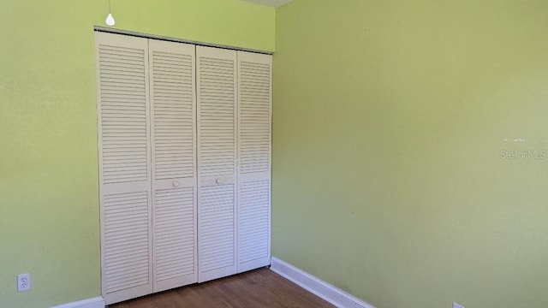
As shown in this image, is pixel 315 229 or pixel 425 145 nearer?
pixel 425 145

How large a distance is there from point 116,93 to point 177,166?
0.72m

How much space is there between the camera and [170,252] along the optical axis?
116 inches

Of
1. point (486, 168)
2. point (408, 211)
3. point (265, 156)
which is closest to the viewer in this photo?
point (486, 168)

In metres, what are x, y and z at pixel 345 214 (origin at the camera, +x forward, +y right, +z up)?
(2.71, 0.54, -0.45)

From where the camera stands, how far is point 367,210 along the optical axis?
2.54 meters

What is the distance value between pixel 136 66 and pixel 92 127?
1.84 ft

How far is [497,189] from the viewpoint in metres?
1.84

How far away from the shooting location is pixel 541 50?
166 centimetres

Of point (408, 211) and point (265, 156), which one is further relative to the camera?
point (265, 156)

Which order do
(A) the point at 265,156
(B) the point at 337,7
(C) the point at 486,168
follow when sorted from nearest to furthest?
1. (C) the point at 486,168
2. (B) the point at 337,7
3. (A) the point at 265,156

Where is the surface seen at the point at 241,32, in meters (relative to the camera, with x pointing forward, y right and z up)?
(3.15, -0.28, 1.06)

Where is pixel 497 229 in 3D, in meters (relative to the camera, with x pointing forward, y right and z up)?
(1.85, 1.15, -0.39)

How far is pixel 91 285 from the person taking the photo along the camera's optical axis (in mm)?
2582

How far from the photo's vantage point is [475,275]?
194 cm

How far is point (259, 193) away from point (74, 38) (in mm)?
1945

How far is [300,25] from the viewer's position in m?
3.07

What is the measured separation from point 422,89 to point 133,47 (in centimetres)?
205

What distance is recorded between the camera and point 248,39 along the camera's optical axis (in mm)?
3191

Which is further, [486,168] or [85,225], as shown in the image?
[85,225]

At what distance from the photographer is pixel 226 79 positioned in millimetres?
3150

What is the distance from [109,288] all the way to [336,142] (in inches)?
79.8

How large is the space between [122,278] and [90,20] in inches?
74.4
